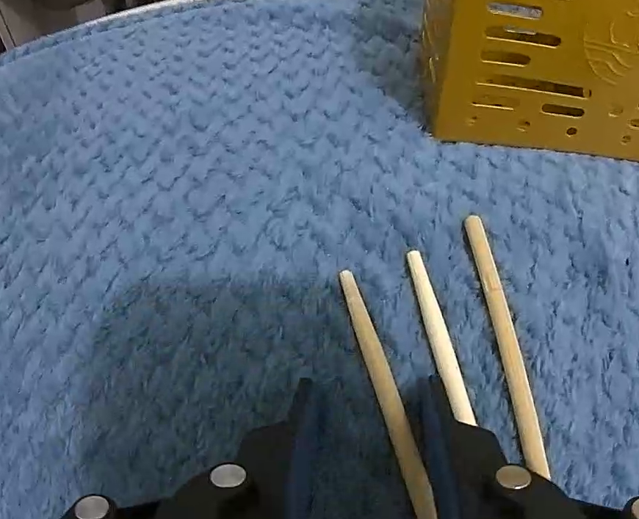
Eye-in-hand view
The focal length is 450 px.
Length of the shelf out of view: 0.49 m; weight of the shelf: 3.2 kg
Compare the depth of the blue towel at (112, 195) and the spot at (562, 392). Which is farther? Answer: blue towel at (112, 195)
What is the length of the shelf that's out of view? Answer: 0.49 m
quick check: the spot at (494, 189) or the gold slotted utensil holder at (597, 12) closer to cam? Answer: gold slotted utensil holder at (597, 12)
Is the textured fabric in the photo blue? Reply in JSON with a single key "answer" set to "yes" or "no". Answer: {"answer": "yes"}
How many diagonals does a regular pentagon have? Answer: Five diagonals
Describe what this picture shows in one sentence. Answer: Three pale wooden sticks lie on a fluffy blue fabric near a gold slotted container, with a dark gripper reaching in from the bottom.
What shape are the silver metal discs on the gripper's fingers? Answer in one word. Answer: Round
